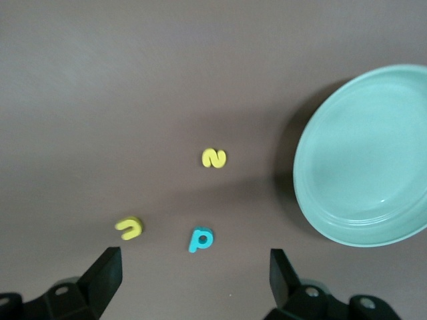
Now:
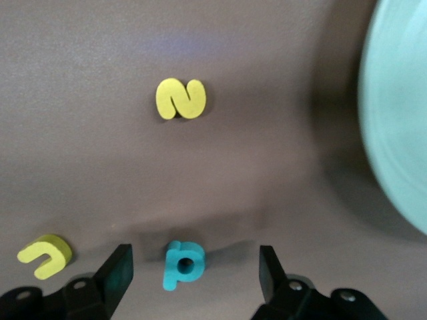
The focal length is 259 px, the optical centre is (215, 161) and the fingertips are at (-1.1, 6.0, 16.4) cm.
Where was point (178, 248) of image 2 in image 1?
[199, 229]
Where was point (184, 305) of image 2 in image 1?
[198, 262]
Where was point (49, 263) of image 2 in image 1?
[131, 231]
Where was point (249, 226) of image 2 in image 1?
[238, 222]
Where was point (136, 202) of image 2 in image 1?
[181, 204]
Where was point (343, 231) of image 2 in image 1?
[284, 228]
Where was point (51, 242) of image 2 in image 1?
[135, 220]
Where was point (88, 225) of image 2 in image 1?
[154, 213]
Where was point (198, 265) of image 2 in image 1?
[209, 239]
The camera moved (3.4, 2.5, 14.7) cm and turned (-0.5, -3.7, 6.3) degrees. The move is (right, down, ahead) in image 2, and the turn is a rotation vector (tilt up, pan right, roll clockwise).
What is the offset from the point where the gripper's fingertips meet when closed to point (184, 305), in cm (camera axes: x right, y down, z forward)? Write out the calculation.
In image 1: (198, 262)
Lens distortion: small
Without the rotation = (198, 262) rotated by (0.5, 3.7, -6.3) degrees = (226, 260)
Shift in y = 260 − 305 = -45 px
Pixels from centre = 260 − 161 = 99 px
Depth = (focal length × move down − pixels from centre × move ahead) / shift = (259 × 2.5 − 99 × 14.7) / (-45) = (647.5 − 1455.3) / (-45) = -807.8 / (-45) = 18.0 cm
Right of the camera ≈ -2.2 cm
Down from the camera ≈ 10.2 cm
From the fingertips = (right, down, depth) − fingertips = (-2.2, 10.2, 18.0) − (-1.1, 6.0, 16.4) = (-1.1, 4.2, 1.6) cm
Between the fingers? no
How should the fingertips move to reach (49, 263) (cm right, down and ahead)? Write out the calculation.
In image 1: (131, 231)
Lens distortion: small
Without the rotation = (131, 231) rotated by (0.5, 3.7, -6.3) degrees = (157, 235)
Shift in x = 157 − 49 = 108 px
Pixels from centre = 157 − 215 = -58 px
Depth = (focal length × move right − pixels from centre × move ahead) / shift = (259 × 3.4 − (-58) × 14.7) / 108 = (880.6 − (-852.6)) / 108 = 1733.2 / 108 = 16.0 cm
Right of the camera ≈ -10.4 cm
Down from the camera ≈ 6.4 cm
From the fingertips = (right, down, depth) − fingertips = (-10.4, 6.4, 16.0) − (-1.1, 6.0, 16.4) = (-9.3, 0.4, -0.4) cm
Between the fingers? no
